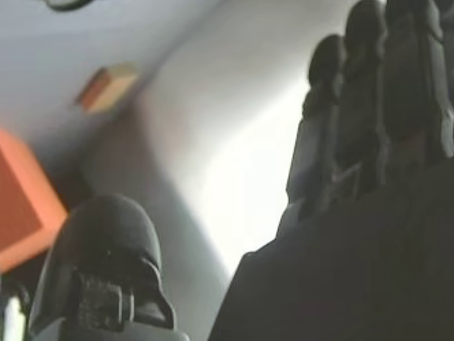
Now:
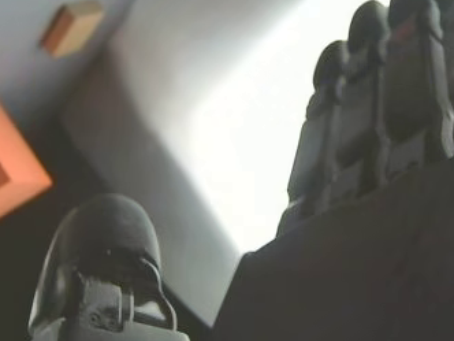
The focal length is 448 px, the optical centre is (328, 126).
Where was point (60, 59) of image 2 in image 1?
[92, 114]
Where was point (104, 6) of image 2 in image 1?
[138, 69]
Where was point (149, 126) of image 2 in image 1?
[166, 177]
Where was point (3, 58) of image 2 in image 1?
[42, 113]
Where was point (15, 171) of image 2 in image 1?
[47, 218]
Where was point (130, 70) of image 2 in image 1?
[153, 125]
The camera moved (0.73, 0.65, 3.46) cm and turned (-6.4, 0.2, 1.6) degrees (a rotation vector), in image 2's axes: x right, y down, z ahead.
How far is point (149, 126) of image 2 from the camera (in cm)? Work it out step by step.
Match in image 1: (166, 177)
Lens distortion: small
Corrected for the turn = (166, 177) rotated by (6.4, -0.2, -1.6) degrees = (166, 131)
Parallax in x = 166 − 149 = 17 px
Pixels from centre = 166 − 328 = -162 px
Depth = (focal length × move right − pixels from centre × move ahead) / parallax = (448 × 0.73 − (-162) × 3.46) / 17 = (327.04 − (-560.52)) / 17 = 887.56 / 17 = 52.2 cm
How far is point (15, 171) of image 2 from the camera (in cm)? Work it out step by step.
Match in image 1: (47, 218)
Lens distortion: small
Corrected for the turn = (47, 218) rotated by (6.4, -0.2, -1.6) degrees = (52, 175)
Parallax in x = 52 − 15 = 37 px
Pixels from centre = 52 − 328 = -276 px
Depth = (focal length × move right − pixels from centre × move ahead) / parallax = (448 × 0.73 − (-276) × 3.46) / 37 = (327.04 − (-954.96)) / 37 = 1282 / 37 = 34.6 cm
